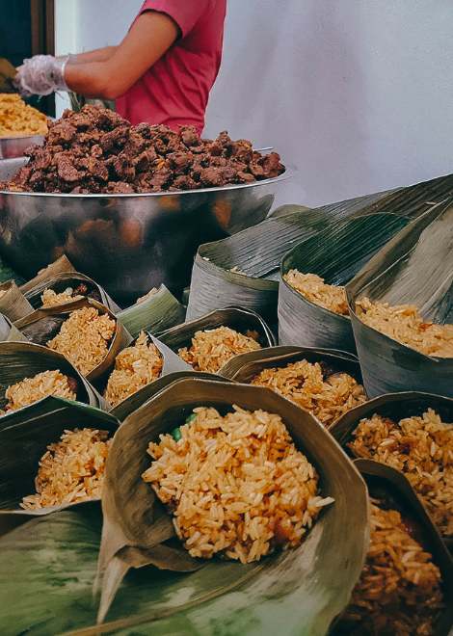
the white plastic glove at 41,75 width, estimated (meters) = 0.11
